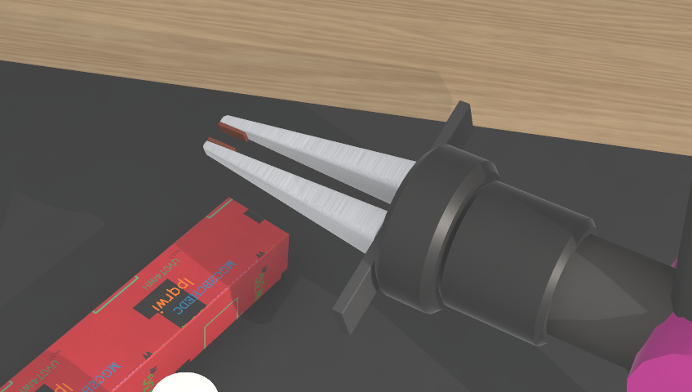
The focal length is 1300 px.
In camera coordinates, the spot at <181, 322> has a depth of 738 mm.
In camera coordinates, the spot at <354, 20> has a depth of 2215 mm.
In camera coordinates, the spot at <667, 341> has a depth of 525 mm.
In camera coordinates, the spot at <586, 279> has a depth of 552 mm.
